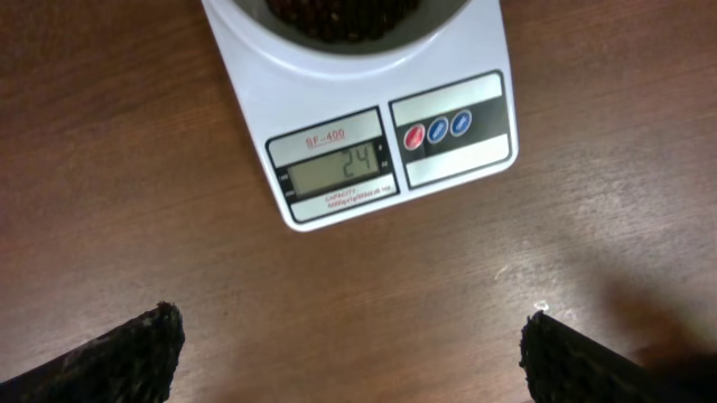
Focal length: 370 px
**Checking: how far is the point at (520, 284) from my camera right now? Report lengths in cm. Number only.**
26.9

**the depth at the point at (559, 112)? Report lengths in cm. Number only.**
24.0

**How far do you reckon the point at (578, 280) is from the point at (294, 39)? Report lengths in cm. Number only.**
26.0

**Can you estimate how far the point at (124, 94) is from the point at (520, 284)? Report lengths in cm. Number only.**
29.3

